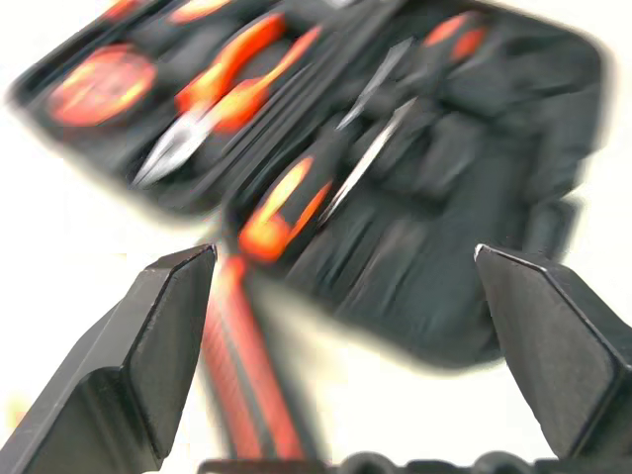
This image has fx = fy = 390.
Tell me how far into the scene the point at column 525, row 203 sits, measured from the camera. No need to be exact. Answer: The depth of the point at column 525, row 203 is 0.19 meters.
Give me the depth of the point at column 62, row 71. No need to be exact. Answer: Measured from the camera, the point at column 62, row 71 is 0.22 meters away.
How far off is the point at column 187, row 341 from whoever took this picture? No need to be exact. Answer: The scene depth at the point at column 187, row 341 is 0.08 meters.
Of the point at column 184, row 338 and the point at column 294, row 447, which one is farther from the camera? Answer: Ranking the point at column 294, row 447 and the point at column 184, row 338 by depth, the farther comes out as the point at column 294, row 447.
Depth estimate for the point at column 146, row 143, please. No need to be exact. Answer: The point at column 146, row 143 is at a depth of 0.20 meters.
